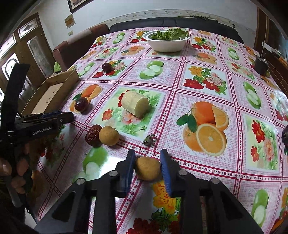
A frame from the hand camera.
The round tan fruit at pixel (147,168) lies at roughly 10.2 centimeters from the camera.
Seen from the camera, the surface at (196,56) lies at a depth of 25.8 centimeters.
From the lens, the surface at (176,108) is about 16.5 centimeters away.
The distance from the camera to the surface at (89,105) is 19.8 centimeters.
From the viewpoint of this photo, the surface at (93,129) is 14.3 centimeters away.
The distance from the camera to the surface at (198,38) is 30.4 centimeters.
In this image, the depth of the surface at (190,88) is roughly 18.6 centimeters.
